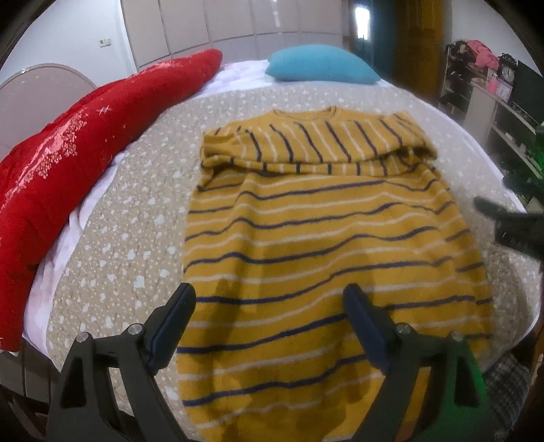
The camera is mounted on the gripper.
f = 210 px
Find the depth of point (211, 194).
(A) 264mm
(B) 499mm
A
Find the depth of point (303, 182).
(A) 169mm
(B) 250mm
B
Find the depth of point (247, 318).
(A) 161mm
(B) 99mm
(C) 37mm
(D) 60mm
A
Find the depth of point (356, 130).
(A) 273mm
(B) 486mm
A
